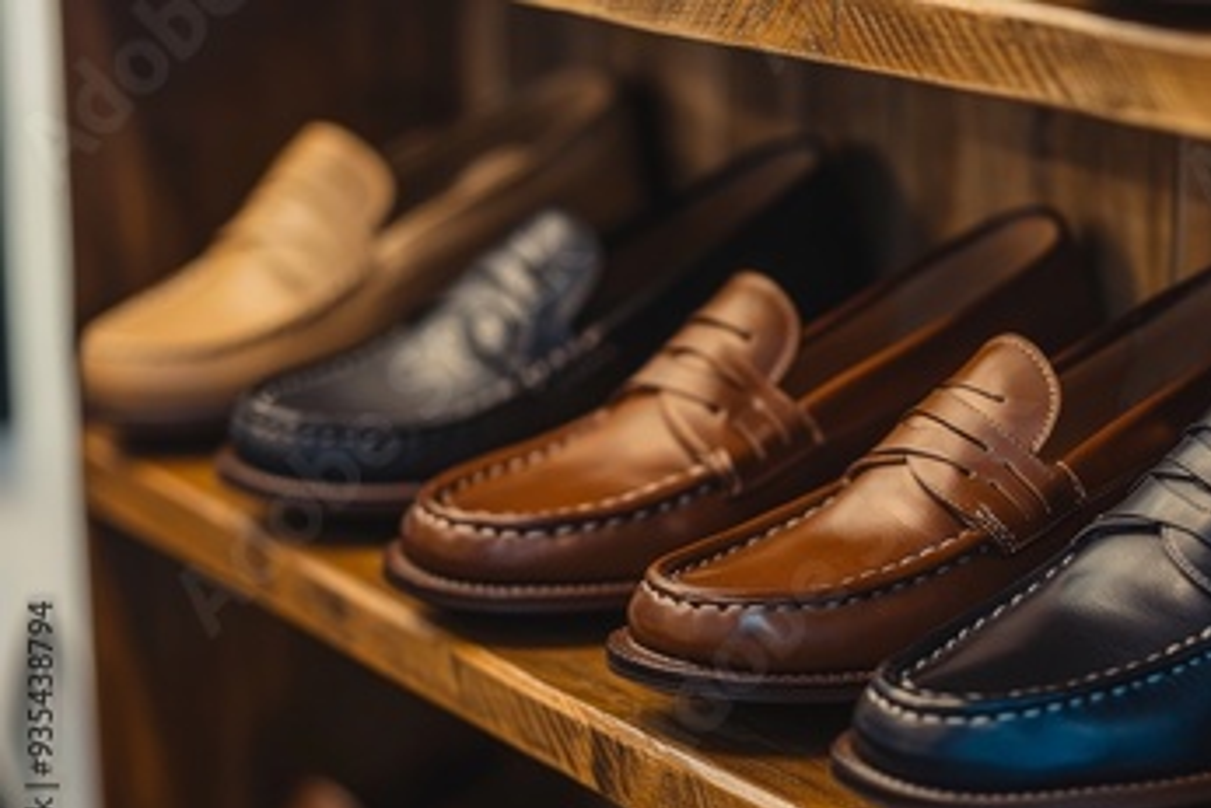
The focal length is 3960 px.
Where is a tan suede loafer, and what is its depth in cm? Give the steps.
Position in the image: (355, 250)
Endpoints: (89, 390), (628, 110)
Apparent span = √((628 - 89)² + (390 - 110)²) = 607 px
Actual span ≈ 23.8 cm
Depth = focal length × actual span / apparent span = 3960 × 23.8 / 607 = 155.3 cm
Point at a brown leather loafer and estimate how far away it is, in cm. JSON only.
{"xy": [960, 494], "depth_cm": 117.6}
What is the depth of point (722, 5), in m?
1.168
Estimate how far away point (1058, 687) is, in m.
1.101
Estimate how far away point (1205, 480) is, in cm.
110.8
